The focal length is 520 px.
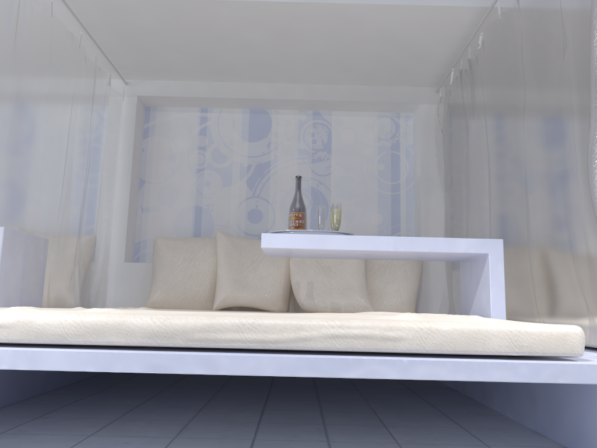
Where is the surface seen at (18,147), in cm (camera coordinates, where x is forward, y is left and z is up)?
(229, 124, 34)

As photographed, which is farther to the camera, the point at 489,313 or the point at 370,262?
the point at 370,262

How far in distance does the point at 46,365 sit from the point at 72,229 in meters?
1.56

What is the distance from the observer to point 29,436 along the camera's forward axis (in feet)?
5.45

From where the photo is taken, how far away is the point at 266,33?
9.88 ft

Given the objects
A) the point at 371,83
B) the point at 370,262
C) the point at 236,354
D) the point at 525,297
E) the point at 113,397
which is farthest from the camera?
the point at 371,83

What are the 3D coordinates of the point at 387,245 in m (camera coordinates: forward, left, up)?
(2.27, -0.39, -0.10)

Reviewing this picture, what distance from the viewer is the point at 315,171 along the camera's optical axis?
3785 millimetres

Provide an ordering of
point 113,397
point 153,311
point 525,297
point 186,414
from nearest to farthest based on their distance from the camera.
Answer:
1. point 153,311
2. point 186,414
3. point 525,297
4. point 113,397

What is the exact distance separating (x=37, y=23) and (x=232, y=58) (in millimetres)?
1223

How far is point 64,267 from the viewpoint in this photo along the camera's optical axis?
9.07 feet

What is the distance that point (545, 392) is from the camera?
1.85 metres

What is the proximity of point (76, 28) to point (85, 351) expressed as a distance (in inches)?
90.1

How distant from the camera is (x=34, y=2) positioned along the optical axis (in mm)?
2411

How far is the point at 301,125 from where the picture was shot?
384 centimetres

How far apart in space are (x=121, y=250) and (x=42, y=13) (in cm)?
156

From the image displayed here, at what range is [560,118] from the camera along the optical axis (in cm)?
193

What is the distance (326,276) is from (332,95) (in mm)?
1308

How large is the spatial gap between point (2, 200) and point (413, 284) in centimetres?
235

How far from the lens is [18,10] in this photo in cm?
225

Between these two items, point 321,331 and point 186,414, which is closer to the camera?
point 321,331

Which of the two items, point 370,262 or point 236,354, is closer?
point 236,354

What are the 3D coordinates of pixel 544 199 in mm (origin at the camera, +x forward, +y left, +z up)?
(2015, -960, 94)
